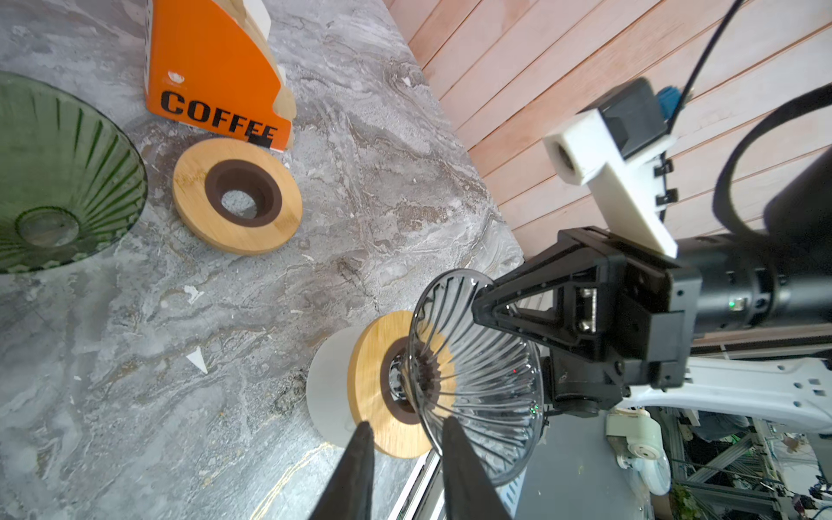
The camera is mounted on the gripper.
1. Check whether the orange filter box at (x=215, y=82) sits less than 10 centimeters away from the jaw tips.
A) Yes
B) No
B)
